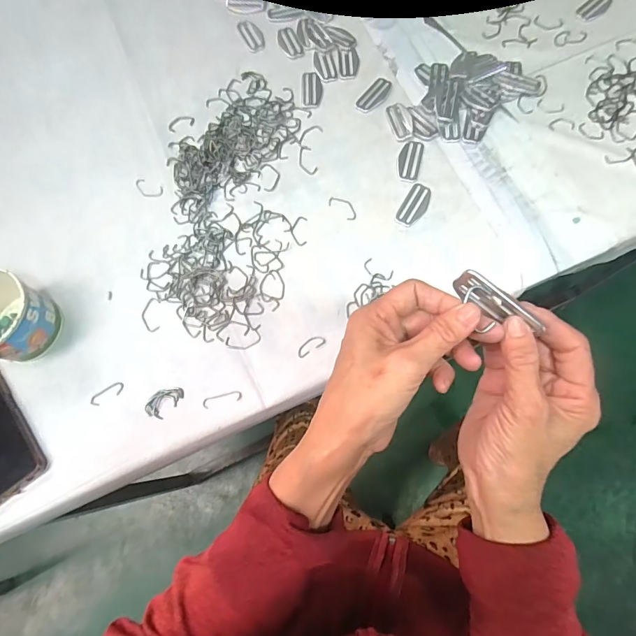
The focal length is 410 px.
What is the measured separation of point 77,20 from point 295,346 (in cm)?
61.1

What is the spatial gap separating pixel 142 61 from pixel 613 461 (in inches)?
56.12

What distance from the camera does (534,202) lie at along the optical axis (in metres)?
0.494

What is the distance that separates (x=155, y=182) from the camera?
1.757 ft

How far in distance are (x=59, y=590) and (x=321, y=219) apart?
49.72 inches

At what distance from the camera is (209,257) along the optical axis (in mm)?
500

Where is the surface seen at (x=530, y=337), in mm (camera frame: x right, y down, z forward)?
(128, 12, 247)

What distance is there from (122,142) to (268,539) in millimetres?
530

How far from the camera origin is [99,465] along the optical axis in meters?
0.435

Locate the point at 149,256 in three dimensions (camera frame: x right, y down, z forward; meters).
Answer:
(-0.207, -0.076, 0.507)

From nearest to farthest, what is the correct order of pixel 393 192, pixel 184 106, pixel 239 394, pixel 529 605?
pixel 529 605 < pixel 239 394 < pixel 393 192 < pixel 184 106

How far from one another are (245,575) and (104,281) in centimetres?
38.4

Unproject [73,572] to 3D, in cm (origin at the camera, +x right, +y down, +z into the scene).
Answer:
(-66.2, 69.0, 111.4)

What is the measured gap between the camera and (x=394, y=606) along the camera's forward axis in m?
0.338

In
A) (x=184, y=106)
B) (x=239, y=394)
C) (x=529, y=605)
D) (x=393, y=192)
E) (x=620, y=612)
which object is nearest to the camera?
(x=529, y=605)

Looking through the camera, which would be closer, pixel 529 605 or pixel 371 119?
pixel 529 605

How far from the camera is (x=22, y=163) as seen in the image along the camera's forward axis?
54.2 cm

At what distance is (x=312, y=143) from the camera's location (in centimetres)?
54.0

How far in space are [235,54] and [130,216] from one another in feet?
0.932

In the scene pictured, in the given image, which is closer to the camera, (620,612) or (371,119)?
(371,119)

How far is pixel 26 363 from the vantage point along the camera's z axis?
472 mm

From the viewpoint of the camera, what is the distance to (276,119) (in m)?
0.553

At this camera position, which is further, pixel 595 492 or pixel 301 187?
pixel 595 492
